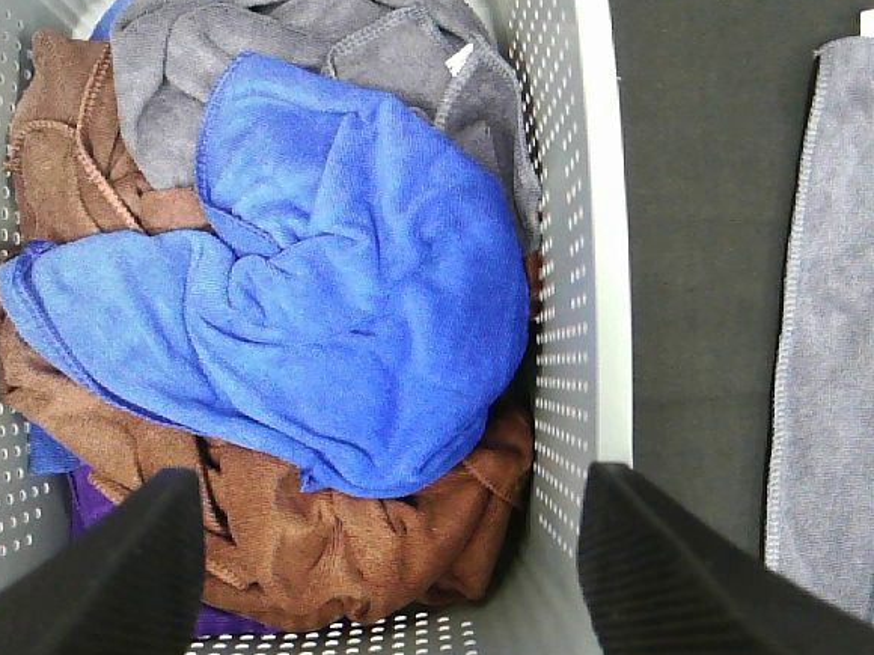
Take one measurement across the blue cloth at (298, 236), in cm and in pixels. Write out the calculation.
Actual size ~ 17.2 cm
Edge pixels: (200, 433), (371, 91)
Size in the image = sqrt((371 - 200)**2 + (433 - 91)**2) = 382 px
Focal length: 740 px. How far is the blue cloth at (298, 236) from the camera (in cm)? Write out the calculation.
Distance from the camera = focal length * actual size / size in the image = 740 * 17.2 / 382 = 33.3 cm
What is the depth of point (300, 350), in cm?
33.9
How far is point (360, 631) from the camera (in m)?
0.342
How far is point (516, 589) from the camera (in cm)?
34.6
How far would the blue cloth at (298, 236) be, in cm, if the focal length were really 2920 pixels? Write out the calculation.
Distance from the camera = focal length * actual size / size in the image = 2920 * 17.2 / 382 = 131.5 cm
